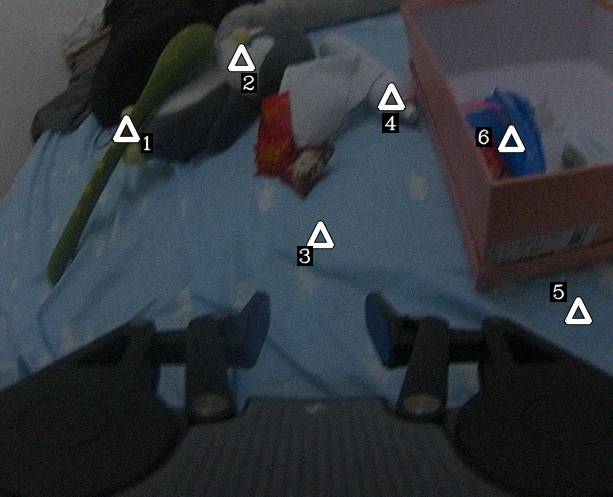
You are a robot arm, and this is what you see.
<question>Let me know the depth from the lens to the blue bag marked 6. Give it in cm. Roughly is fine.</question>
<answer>28 cm.</answer>
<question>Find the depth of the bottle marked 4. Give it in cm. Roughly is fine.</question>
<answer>39 cm.</answer>
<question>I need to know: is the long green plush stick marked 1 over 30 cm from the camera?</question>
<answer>Yep.</answer>
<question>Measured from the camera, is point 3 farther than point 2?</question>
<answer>Nope.</answer>
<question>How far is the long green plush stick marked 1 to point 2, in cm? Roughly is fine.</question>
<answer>19 cm.</answer>
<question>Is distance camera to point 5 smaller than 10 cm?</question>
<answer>Nope.</answer>
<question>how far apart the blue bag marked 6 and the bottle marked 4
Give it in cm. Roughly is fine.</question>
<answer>16 cm.</answer>
